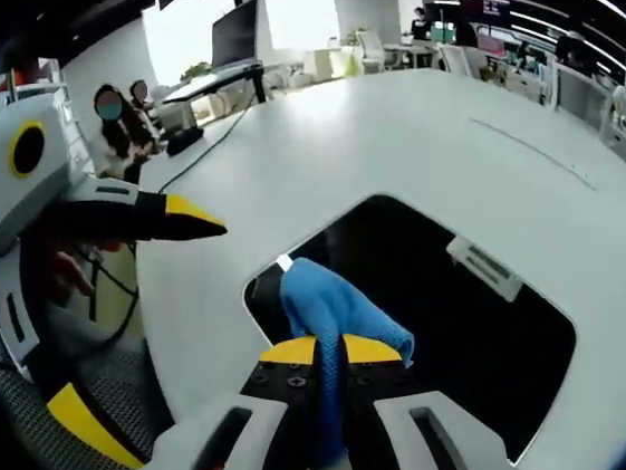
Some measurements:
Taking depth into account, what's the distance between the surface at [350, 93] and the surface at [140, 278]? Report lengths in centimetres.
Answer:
57.4 centimetres
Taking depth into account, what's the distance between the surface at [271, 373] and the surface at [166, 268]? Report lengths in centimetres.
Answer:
18.8 centimetres
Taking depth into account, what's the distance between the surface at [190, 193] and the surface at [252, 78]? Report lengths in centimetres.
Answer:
67.6 centimetres
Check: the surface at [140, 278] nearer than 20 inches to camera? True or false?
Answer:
True
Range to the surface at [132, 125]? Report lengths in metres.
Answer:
1.058 metres
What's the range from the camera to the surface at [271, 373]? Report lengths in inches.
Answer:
2.9 inches
